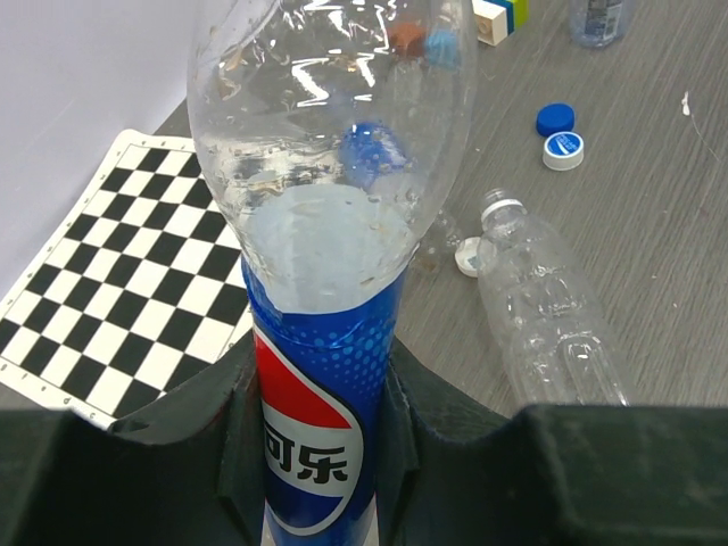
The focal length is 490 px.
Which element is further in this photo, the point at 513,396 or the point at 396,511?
the point at 513,396

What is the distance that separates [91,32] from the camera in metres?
0.549

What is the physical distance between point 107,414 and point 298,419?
0.391m

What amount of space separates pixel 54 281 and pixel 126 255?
0.096 meters

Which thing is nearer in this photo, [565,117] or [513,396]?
[513,396]

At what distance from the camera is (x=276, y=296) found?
0.277 ft

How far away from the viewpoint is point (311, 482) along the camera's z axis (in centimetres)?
10.4

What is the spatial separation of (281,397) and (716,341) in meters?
0.323

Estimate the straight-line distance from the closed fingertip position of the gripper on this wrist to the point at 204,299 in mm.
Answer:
329

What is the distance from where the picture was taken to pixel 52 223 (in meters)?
0.577

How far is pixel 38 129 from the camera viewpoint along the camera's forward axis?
533 millimetres

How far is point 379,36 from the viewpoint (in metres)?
0.084

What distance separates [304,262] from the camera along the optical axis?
83 mm

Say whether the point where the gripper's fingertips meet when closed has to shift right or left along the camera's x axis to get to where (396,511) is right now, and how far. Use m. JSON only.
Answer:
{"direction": "right", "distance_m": 0.019}

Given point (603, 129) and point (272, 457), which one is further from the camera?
point (603, 129)

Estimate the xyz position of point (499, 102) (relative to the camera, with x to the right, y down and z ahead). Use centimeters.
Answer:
(12.8, -16.1, 47.5)

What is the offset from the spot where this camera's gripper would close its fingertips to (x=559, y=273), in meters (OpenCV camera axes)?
(0.133, -0.018, 0.161)

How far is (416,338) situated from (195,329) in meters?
0.201

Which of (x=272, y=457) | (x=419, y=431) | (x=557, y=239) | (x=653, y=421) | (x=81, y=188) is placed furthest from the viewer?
(x=81, y=188)

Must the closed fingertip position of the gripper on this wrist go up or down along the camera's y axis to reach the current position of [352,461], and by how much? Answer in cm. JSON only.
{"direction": "down", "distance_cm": 2.1}

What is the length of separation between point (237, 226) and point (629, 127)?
425mm

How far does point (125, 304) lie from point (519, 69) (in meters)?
0.452

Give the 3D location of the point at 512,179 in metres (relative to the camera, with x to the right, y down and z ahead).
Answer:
(0.124, -0.079, 0.425)

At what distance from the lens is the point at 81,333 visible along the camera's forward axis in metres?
0.469

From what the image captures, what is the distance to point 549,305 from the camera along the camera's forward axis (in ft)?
0.987

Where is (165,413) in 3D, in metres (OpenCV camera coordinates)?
(-0.033, 0.023, 0.078)

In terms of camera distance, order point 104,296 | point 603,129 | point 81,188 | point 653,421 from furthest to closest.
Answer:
point 81,188 > point 104,296 > point 603,129 > point 653,421
